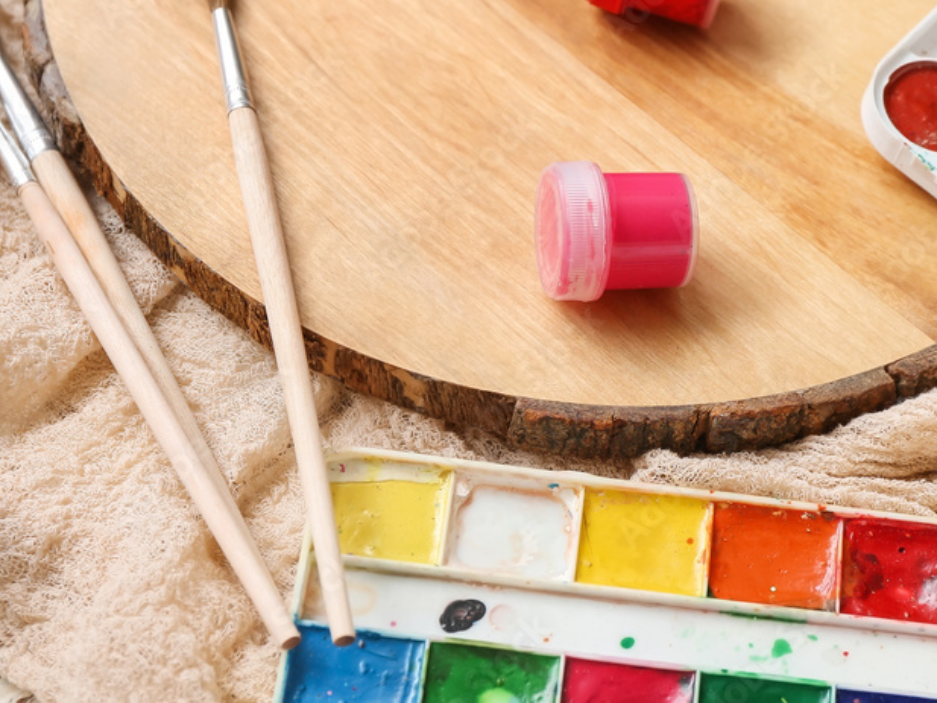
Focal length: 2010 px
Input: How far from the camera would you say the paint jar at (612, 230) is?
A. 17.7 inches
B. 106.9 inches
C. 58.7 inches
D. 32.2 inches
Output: A
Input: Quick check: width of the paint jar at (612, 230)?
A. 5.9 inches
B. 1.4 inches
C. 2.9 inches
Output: B
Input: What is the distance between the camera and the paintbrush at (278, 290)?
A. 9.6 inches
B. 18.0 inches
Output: B
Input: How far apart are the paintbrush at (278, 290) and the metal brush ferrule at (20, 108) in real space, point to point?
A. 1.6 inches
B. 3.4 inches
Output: B
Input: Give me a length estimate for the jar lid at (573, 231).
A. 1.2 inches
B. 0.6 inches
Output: A
